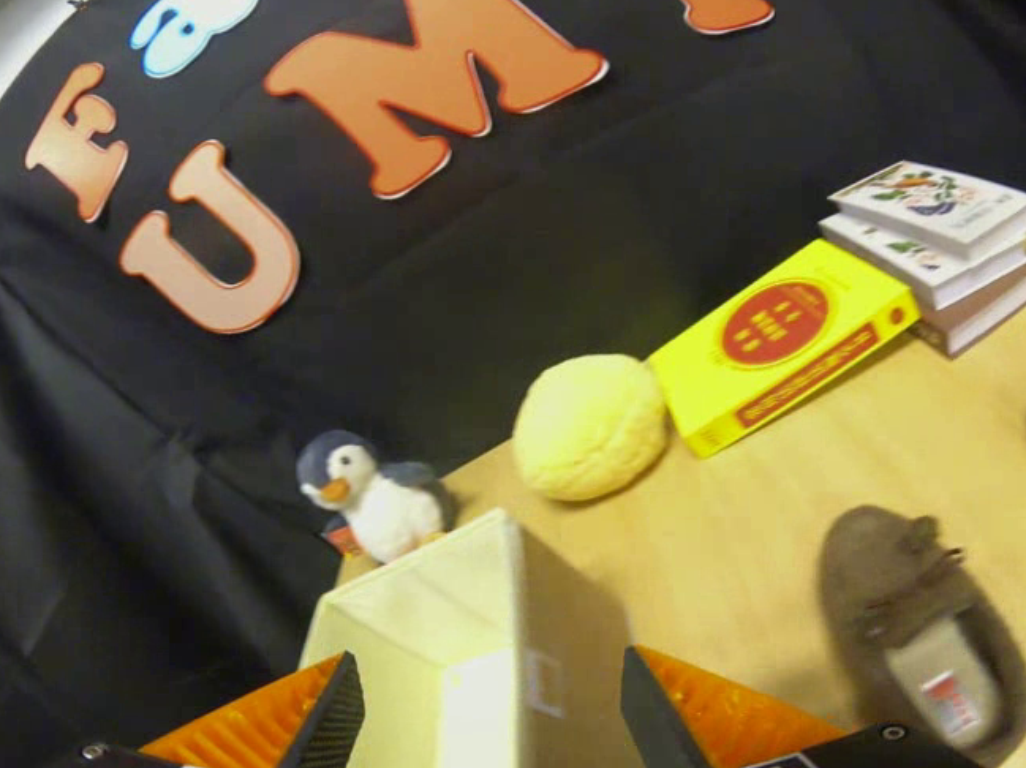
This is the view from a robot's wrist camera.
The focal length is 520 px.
After a horizontal flip of the picture, would the toy penguin sit further to the right or left than the yellow bun-shaped plush? right
In a photo editor, should I drag the toy penguin right or left to bring it horizontally closer to the yellow bun-shaped plush? right
Would someone who claims the box at (827, 307) lies right of the image centre be mistaken? no
